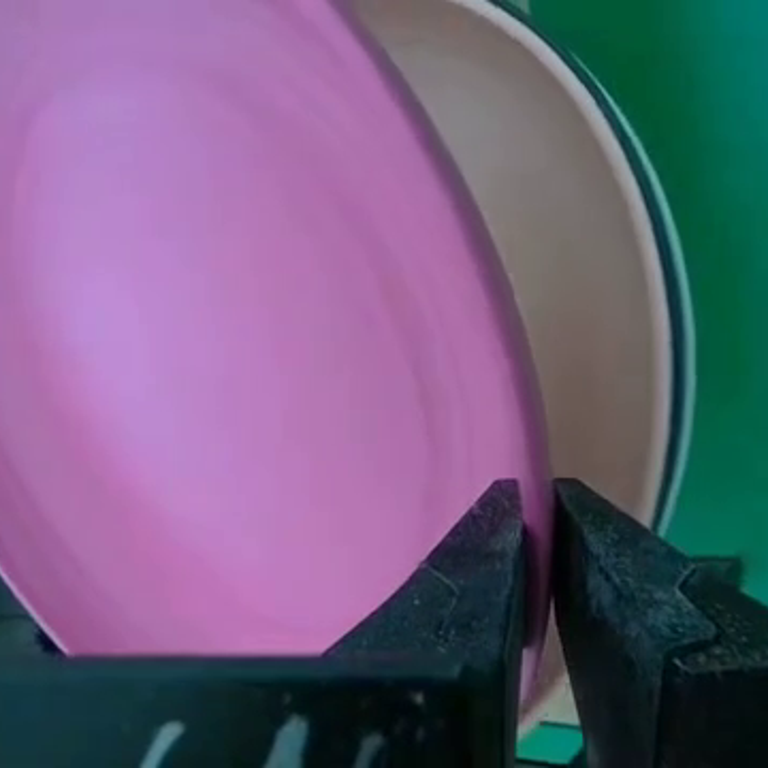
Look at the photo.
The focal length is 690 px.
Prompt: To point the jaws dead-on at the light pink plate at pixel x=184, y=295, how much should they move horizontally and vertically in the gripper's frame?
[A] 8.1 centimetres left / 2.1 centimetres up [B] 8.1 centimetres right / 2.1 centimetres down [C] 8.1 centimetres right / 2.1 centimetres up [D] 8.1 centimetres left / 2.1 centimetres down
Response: A

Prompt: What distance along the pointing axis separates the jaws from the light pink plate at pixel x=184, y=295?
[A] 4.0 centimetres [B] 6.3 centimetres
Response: B

